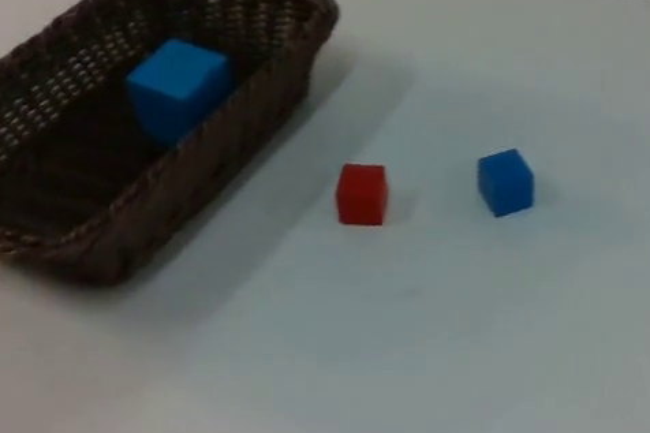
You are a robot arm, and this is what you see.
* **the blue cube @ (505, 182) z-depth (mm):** 537
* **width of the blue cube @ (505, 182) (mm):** 37
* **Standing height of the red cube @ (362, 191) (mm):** 28
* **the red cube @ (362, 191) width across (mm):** 35
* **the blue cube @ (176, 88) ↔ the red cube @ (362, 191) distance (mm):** 144
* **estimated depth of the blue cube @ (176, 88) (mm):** 556
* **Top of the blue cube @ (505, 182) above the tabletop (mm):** 27
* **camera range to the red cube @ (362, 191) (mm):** 538
